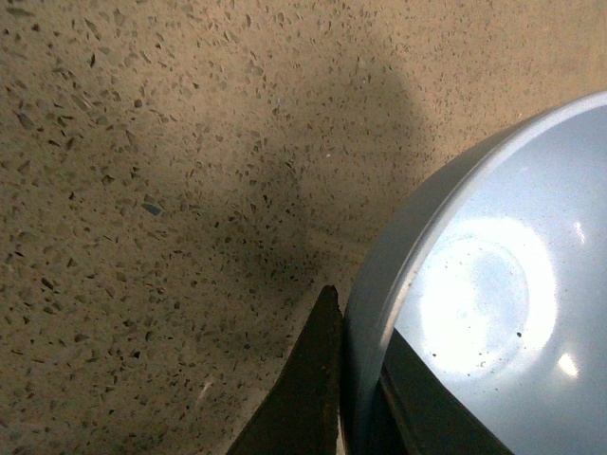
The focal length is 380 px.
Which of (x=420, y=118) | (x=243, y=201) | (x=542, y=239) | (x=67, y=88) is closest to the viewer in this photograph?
(x=67, y=88)

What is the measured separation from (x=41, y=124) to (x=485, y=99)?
0.229m

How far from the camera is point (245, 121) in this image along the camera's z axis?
11.7 centimetres

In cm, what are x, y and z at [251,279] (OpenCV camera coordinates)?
(-1.7, 1.5, 12.6)

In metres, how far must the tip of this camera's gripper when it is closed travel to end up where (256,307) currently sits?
0.038

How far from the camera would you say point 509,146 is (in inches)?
2.71

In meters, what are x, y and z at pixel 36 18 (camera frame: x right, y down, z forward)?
(-0.056, -0.045, 0.080)

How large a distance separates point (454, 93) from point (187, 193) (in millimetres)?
163

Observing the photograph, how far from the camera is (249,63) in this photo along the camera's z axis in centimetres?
11.6

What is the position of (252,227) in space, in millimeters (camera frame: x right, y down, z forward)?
(-16, -2, 124)

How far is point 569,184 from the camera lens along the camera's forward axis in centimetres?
13.0

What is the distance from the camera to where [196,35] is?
10.3cm

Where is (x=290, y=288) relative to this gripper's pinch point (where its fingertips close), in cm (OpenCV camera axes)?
(-1.5, 0.2, 3.7)

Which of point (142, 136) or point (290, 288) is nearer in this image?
point (142, 136)

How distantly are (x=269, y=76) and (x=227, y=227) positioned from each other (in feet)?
0.167

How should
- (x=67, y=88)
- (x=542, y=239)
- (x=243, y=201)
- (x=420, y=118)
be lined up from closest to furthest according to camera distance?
(x=67, y=88)
(x=243, y=201)
(x=542, y=239)
(x=420, y=118)

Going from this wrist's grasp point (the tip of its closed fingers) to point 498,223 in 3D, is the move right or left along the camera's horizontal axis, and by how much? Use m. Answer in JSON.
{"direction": "right", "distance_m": 0.062}

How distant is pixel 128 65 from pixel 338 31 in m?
0.081

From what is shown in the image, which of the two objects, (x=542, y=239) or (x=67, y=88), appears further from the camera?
(x=542, y=239)

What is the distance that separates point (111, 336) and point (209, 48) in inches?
3.25

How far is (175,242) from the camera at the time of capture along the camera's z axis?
0.349 feet

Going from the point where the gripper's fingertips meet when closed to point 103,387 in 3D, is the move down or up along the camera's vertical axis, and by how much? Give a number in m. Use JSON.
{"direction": "down", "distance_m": 0.022}

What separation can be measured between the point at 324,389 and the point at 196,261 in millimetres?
61

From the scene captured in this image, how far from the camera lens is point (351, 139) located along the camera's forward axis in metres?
0.152

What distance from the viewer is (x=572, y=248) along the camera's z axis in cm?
14.5

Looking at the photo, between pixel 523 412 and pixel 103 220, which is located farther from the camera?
pixel 523 412

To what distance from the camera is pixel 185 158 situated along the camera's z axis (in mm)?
105
